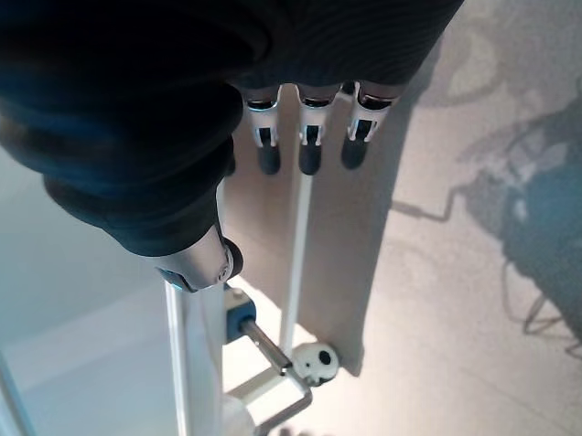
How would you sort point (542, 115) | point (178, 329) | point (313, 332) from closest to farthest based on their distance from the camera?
point (178, 329)
point (542, 115)
point (313, 332)

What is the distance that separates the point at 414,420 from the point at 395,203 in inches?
21.38

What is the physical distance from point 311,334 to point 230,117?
1007 millimetres

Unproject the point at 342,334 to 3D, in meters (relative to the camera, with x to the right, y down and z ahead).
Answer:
(0.155, 0.350, 0.850)

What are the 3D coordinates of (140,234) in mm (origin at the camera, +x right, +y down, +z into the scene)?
(-35, 4, 66)

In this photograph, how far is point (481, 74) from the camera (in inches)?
19.23

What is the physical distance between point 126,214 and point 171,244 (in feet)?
0.070

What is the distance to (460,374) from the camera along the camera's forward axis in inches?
23.56

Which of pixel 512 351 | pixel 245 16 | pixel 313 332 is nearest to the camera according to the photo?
pixel 245 16

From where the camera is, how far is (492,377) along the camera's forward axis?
553 mm

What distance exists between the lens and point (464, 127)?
52.0cm

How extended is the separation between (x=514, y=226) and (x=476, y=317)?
7.45 inches

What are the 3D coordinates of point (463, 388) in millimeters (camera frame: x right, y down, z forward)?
(359, 355, 600)

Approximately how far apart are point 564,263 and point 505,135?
0.214 meters

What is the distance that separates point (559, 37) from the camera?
0.410 metres

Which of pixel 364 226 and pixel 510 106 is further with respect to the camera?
pixel 364 226

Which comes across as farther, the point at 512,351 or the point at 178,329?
the point at 512,351

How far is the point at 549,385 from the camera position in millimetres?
485

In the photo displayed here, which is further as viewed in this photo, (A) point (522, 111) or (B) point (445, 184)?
(B) point (445, 184)

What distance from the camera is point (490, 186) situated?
1.661ft

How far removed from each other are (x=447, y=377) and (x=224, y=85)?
2.494 feet

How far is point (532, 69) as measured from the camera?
440mm

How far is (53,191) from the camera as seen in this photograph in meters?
0.059
